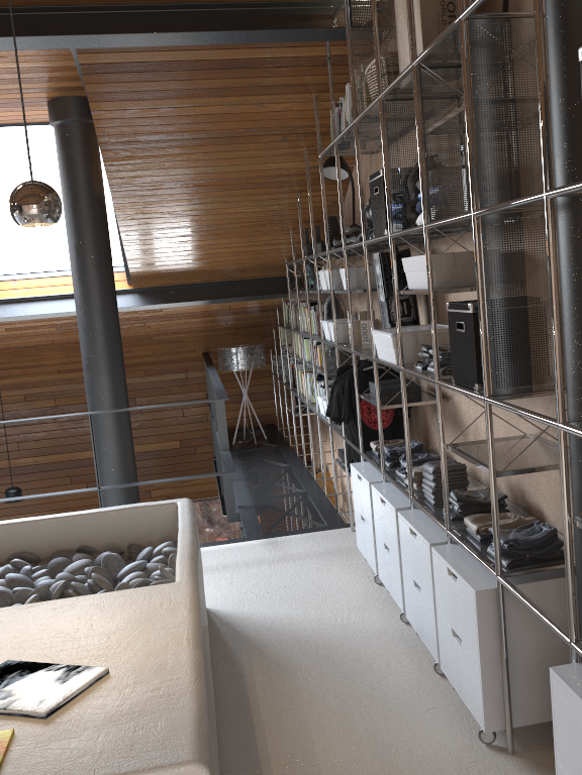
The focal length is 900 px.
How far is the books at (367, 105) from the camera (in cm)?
455.5
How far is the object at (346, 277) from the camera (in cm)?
567.2
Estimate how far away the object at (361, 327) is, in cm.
545.3
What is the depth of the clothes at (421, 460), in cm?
436.7
